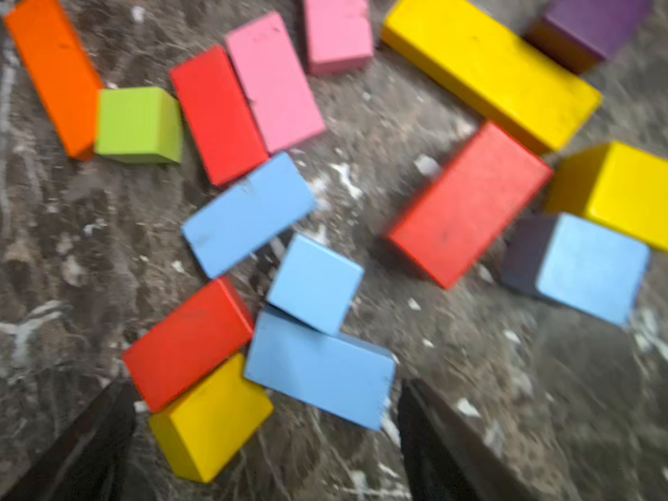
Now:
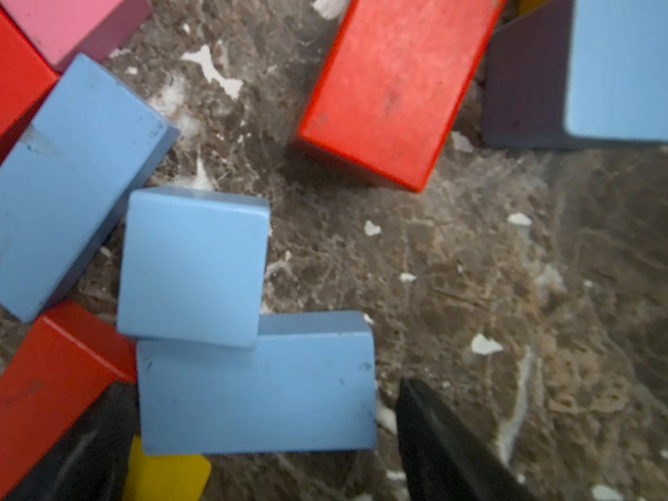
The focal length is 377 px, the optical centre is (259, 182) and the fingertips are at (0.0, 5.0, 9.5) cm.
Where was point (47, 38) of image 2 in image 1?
[270, 138]
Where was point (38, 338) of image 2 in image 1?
[212, 289]
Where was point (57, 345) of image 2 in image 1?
[220, 297]
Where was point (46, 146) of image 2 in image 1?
[251, 191]
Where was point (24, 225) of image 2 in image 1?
[226, 227]
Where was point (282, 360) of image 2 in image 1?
[338, 354]
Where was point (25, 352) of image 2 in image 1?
[202, 294]
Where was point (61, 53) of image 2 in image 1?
[274, 147]
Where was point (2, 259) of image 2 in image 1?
[208, 241]
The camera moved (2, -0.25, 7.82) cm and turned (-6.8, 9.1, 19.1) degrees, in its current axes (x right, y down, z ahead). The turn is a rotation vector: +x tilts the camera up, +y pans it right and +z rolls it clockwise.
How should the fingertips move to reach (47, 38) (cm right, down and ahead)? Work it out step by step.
Match in image 1: (270, 138)
Lens distortion: small
Corrected for the turn = (270, 138) rotated by (6.8, -9.1, -19.1) degrees = (187, 101)
Parallax in x = 187 - 47 = 140 px
Pixels from centre = 187 - 259 = -72 px
Depth = (focal length * move right - pixels from centre * move ahead) / parallax = (377 * 2 - (-72) * 7.82) / 140 = (754 - (-563.04)) / 140 = 1317.04 / 140 = 9.4 cm
Right of the camera ~ -5.3 cm
Down from the camera ~ -3.4 cm
From the fingertips = (right, down, depth) - fingertips = (-5.3, -3.4, 9.4) - (0.0, 5.0, 9.5) = (-5.3, -8.4, -0.1) cm
Is that point where the fingertips would close? no
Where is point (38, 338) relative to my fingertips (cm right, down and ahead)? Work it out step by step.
Match in image 1: (212, 289)
Lens distortion: small
Corrected for the turn = (212, 289) rotated by (6.8, -9.1, -19.1) degrees = (183, 264)
Parallax in x = 183 - 38 = 145 px
Pixels from centre = 183 - 259 = -76 px
Depth = (focal length * move right - pixels from centre * move ahead) / parallax = (377 * 2 - (-76) * 7.82) / 145 = (754 - (-594.32)) / 145 = 1348.32 / 145 = 9.3 cm
Right of the camera ~ -5.5 cm
Down from the camera ~ 3.6 cm
From the fingertips = (right, down, depth) - fingertips = (-5.5, 3.6, 9.3) - (0.0, 5.0, 9.5) = (-5.5, -1.4, -0.2) cm
Is that point where the fingertips would close? no
